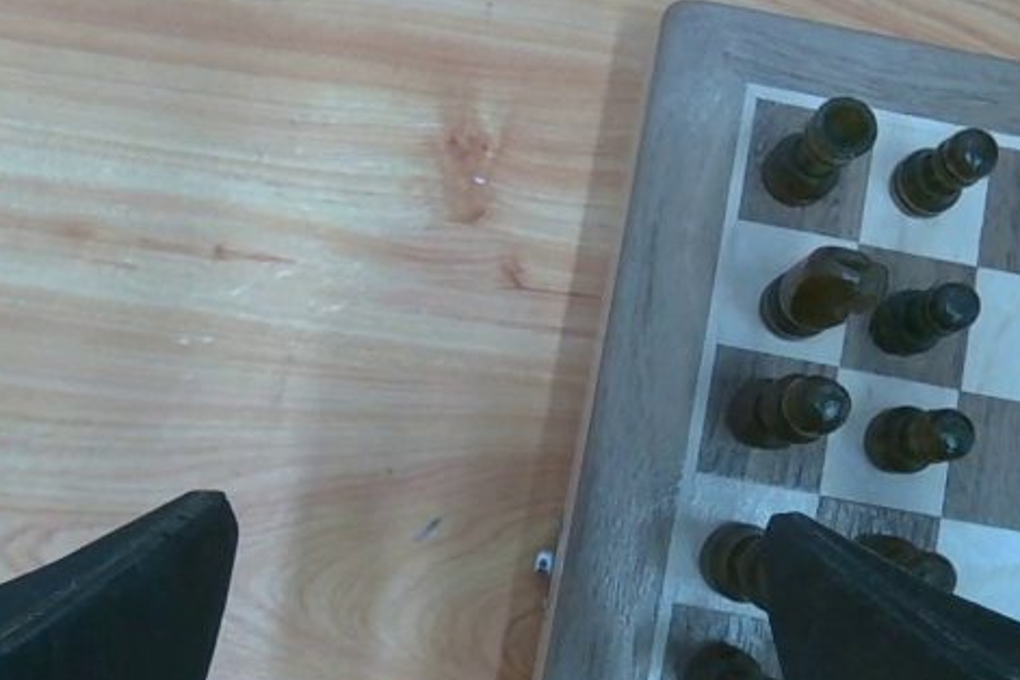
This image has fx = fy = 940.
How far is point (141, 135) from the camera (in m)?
0.242
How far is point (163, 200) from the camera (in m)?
0.241
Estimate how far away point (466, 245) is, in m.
0.244
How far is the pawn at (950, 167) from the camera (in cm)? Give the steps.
Physical span ≈ 2.6 cm
Edge pixels: (896, 204), (993, 139)
Span in pixels = √((993 − 896)² + (204 − 139)²) = 117 px
Distance from the camera = focal length × physical span / span in pixels = 940 × 2.6 / 117 = 20.9 cm
